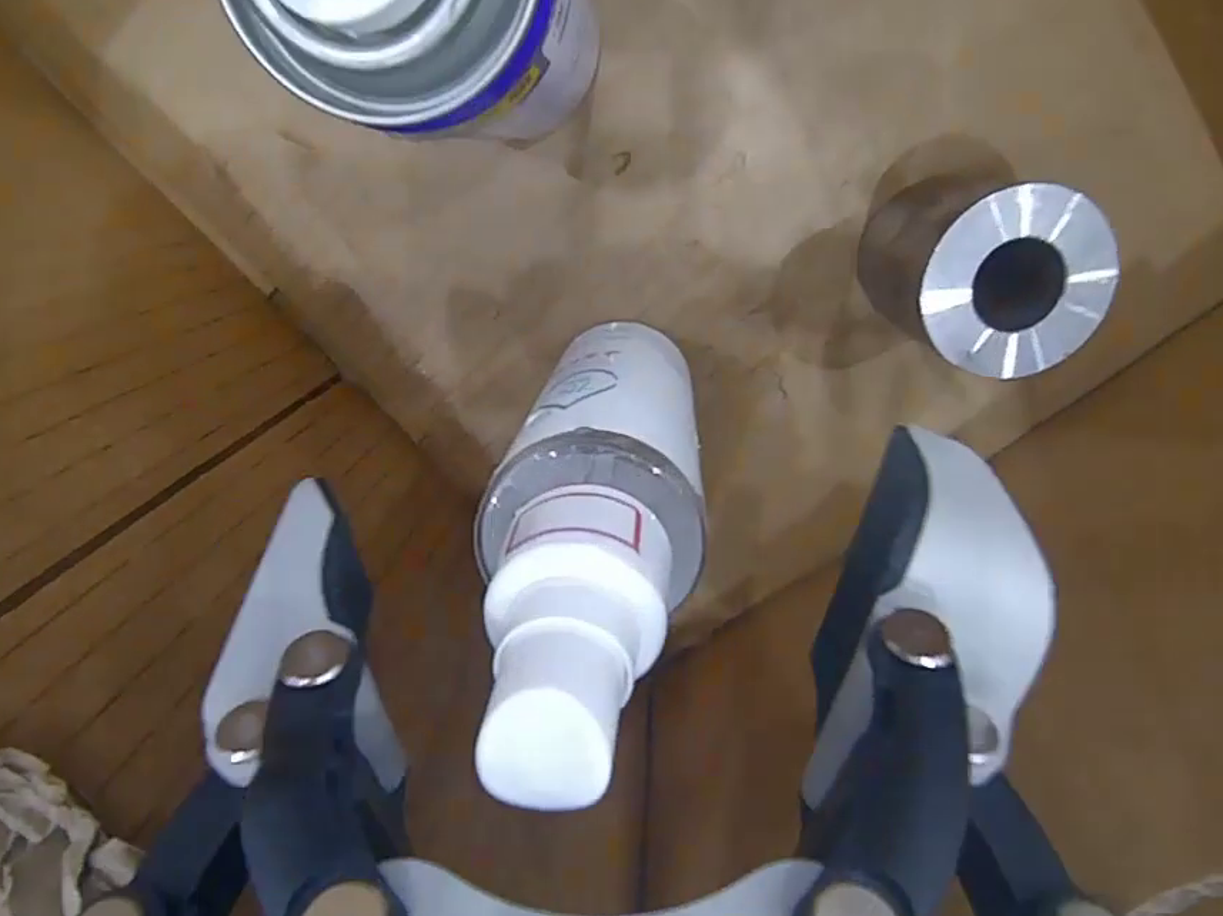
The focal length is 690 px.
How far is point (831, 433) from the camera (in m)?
0.210
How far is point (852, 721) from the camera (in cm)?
7.9
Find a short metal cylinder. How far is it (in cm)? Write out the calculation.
Pixel: (992, 274)
Edges: (983, 373), (993, 181)
Size in the image = sqrt((993 - 983)^2 + (373 - 181)^2) = 192 px
Real size: about 4.2 cm
Depth = focal length * real size / size in the image = 690 * 4.2 / 192 = 15.1 cm
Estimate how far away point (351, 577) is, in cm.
10.4
